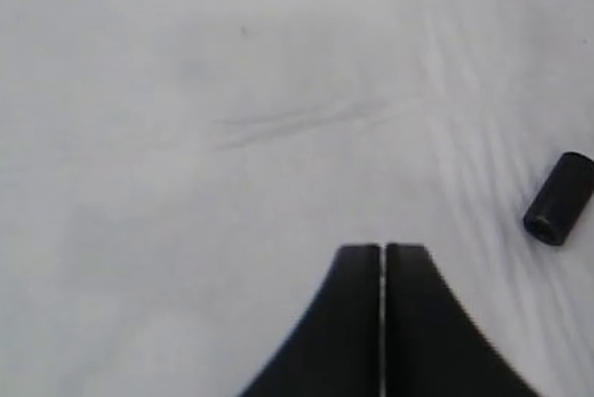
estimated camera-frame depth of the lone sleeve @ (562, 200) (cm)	28.5
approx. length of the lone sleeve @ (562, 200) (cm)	3.7
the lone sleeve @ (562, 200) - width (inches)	0.7
